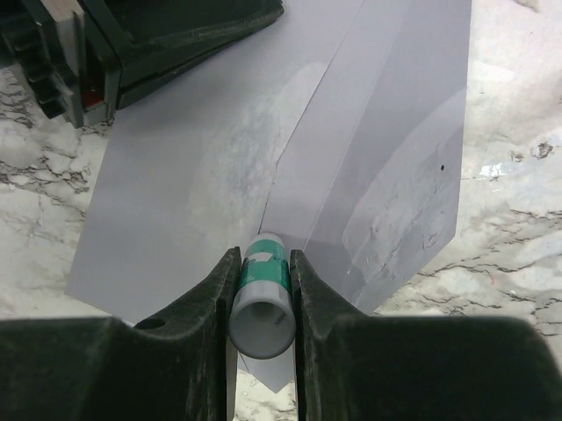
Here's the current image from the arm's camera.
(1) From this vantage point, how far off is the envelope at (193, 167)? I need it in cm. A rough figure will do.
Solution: Around 17 cm.
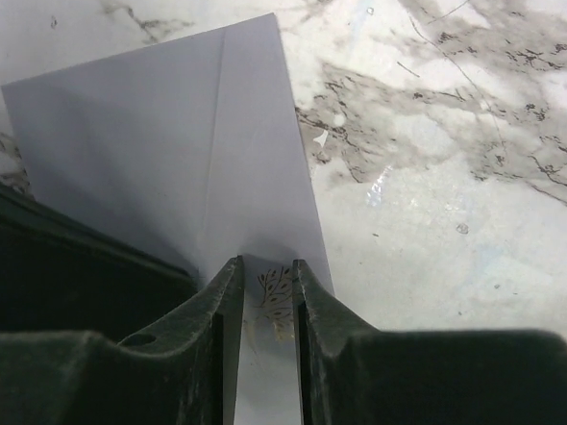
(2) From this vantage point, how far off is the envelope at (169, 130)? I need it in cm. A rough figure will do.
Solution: Around 15 cm.
